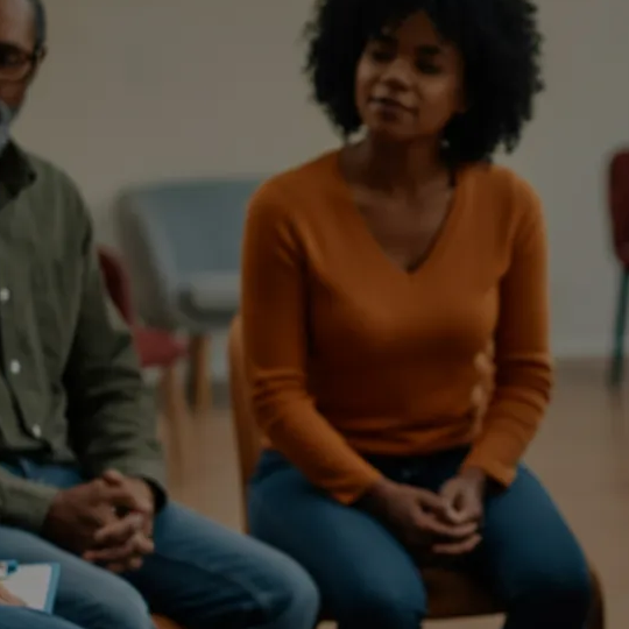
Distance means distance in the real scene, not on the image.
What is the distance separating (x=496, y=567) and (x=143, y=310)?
443cm

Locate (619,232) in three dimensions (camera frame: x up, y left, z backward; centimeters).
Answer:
(33, -124, -722)

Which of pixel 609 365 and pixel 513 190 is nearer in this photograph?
pixel 513 190

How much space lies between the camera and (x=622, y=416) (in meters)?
6.76

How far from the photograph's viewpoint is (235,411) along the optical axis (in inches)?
121

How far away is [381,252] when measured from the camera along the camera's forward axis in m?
2.93

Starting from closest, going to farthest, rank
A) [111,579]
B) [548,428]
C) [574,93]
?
[111,579]
[548,428]
[574,93]

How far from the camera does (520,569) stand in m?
2.72

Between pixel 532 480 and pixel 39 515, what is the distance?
84cm

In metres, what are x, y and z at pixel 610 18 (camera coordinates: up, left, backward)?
(1.30, -1.30, -7.83)

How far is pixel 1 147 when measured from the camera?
112 inches

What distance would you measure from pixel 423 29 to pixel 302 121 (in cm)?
470

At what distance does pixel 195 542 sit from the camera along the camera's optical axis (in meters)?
2.73

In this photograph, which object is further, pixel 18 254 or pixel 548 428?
pixel 548 428

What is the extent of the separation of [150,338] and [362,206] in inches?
103

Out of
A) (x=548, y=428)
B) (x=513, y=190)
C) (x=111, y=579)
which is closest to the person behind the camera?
(x=111, y=579)

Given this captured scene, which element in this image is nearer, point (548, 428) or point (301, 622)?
point (301, 622)

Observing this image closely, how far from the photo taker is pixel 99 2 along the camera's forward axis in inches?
293

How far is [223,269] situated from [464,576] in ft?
14.6

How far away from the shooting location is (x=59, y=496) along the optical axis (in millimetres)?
2700

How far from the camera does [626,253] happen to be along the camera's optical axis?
23.5 feet

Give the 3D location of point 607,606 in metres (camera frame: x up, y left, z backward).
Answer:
(-0.70, -0.70, -4.24)

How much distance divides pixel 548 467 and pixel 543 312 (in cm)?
286
